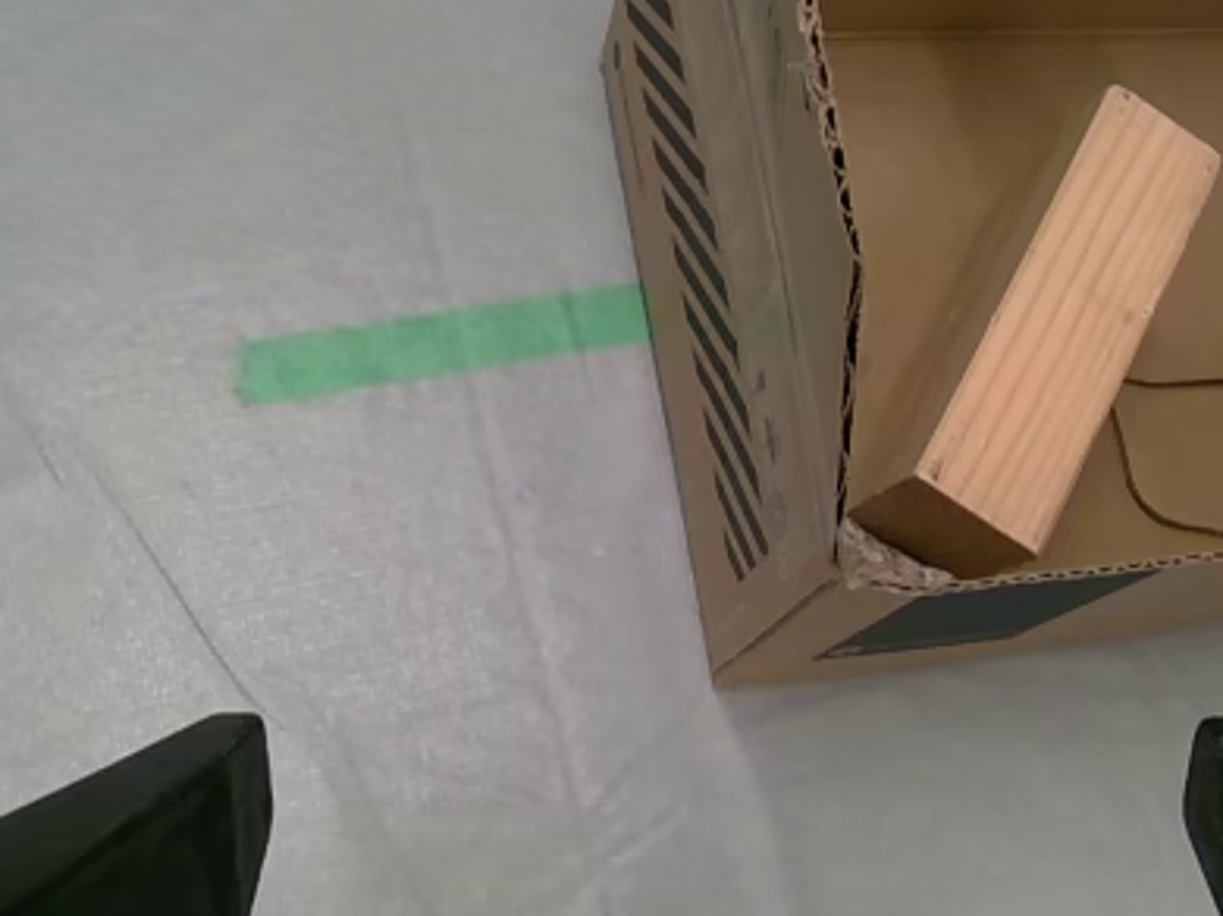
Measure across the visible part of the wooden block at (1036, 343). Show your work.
Physical size: about 12.8 cm
Edge pixels: (935, 562), (1148, 104)
Apparent size = sqrt((1148 - 935)^2 + (562 - 104)^2) = 505 px
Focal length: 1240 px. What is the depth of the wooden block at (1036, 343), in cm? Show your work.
Distance from the camera = focal length * physical size / apparent size = 1240 * 12.8 / 505 = 31.4 cm
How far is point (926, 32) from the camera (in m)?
0.384
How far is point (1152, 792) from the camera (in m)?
0.332
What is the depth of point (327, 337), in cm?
33.4
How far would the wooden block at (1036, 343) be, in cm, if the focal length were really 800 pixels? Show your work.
Distance from the camera = focal length * physical size / apparent size = 800 * 12.8 / 505 = 20.3 cm
